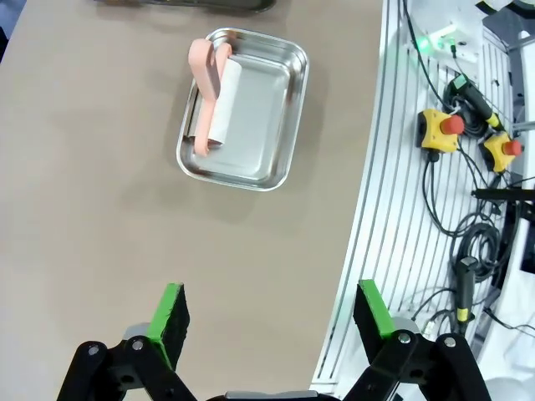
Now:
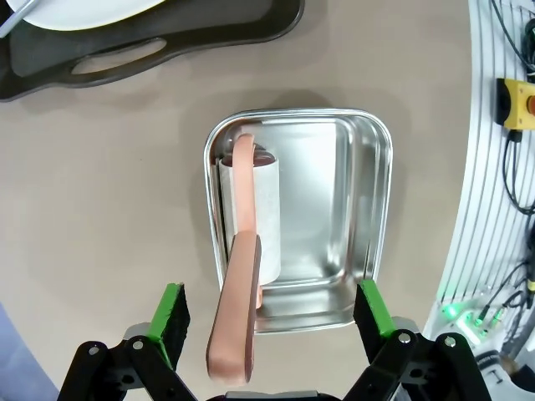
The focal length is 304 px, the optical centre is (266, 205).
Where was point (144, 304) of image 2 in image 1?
[106, 169]
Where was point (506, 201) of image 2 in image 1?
[428, 218]
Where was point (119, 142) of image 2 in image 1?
[149, 47]
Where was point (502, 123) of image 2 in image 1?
[420, 144]
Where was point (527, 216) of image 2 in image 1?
[452, 238]
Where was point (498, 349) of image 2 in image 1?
hidden
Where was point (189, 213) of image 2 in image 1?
[173, 99]
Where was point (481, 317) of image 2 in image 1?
hidden
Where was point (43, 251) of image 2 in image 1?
[50, 108]
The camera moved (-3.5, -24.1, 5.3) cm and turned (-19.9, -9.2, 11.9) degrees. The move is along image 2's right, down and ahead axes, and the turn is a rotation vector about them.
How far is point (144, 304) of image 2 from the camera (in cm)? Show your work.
In image 1: (106, 169)
Lens distortion: too large to triangulate
Depth ~ 30.4 cm
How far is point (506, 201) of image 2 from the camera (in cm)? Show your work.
In image 1: (428, 218)
Lens distortion: too large to triangulate
Depth ~ 45.3 cm
